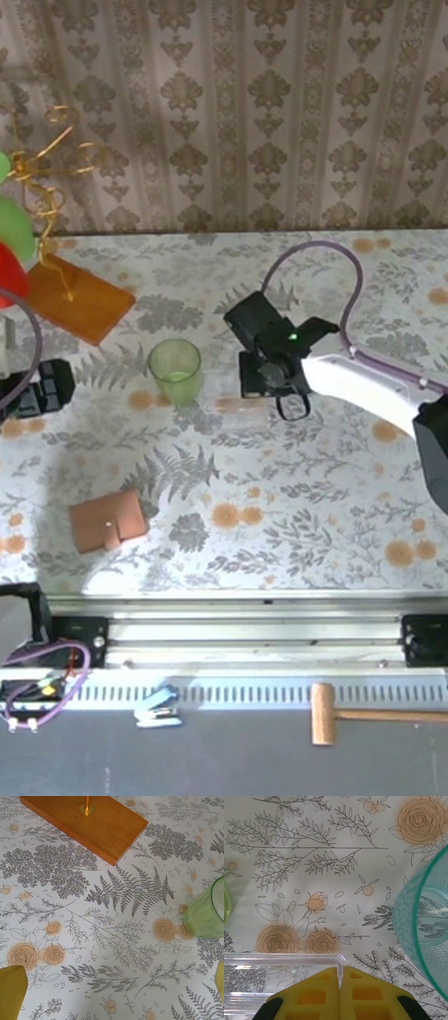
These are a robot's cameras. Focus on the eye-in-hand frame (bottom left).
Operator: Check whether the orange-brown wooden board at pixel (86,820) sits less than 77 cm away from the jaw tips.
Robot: Yes
